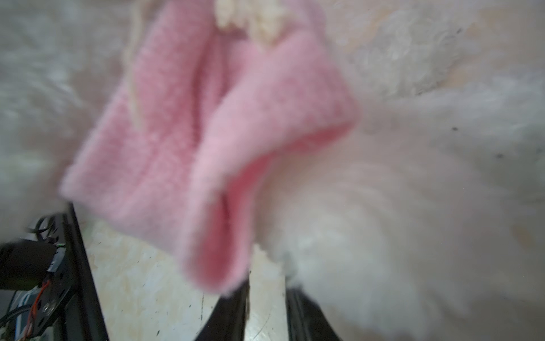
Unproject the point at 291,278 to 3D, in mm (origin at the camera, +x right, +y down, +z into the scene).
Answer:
(12, 51, 89)

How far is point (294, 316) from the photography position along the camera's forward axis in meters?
0.077

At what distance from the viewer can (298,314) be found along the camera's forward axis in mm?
63

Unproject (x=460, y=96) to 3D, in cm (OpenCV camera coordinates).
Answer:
(15.7, -4.9, 15.2)

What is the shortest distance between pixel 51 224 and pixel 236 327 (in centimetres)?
55.9

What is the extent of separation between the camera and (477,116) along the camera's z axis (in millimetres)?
140

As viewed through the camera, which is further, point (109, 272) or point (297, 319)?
point (109, 272)

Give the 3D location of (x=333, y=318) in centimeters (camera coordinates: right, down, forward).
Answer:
(4.5, 9.6, 12.4)

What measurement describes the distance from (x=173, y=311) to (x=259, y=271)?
0.318 ft

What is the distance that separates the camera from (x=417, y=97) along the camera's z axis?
0.169m

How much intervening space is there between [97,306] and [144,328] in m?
0.098

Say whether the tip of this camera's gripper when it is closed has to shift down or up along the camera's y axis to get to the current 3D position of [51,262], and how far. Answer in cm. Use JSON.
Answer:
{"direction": "down", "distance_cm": 9.7}

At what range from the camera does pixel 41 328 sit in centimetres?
24.6

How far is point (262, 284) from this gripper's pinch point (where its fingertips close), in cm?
7.5

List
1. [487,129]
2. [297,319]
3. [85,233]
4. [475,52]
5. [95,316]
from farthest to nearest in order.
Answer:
[85,233]
[95,316]
[475,52]
[487,129]
[297,319]

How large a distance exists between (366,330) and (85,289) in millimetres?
345

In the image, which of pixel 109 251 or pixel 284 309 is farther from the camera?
pixel 109 251

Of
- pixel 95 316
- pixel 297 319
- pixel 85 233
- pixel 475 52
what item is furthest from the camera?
pixel 85 233

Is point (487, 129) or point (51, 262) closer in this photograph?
point (487, 129)

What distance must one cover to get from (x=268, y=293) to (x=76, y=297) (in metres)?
0.290

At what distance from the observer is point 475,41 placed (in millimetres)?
172

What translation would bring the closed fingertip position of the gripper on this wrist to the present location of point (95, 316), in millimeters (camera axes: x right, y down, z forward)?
(-200, 121, 132)

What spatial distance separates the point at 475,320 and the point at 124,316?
0.962 feet

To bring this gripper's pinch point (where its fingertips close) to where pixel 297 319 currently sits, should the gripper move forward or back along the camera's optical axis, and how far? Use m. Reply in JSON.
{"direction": "back", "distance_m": 0.030}

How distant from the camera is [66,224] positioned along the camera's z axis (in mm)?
382

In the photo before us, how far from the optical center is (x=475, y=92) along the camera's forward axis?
0.491ft

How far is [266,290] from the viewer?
15.2 centimetres
